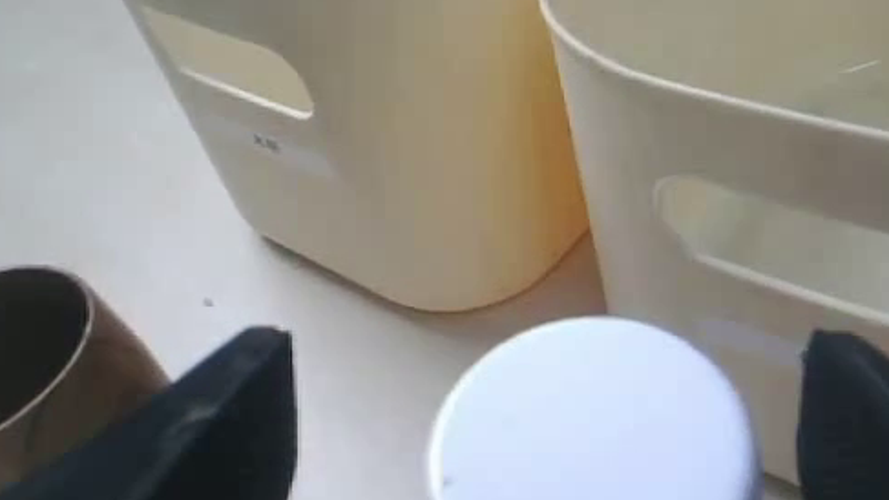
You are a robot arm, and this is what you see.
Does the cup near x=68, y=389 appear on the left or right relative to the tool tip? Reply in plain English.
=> Compared with the jaws, the cup near x=68, y=389 is off to the left.
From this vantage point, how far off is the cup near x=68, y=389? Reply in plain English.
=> From the look of it, the cup near x=68, y=389 is 22.4 centimetres from the camera.
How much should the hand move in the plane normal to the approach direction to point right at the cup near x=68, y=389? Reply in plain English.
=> The alignment correction needed for the cup near x=68, y=389 in the tool frame is 11.9 centimetres left and 6.1 centimetres down.
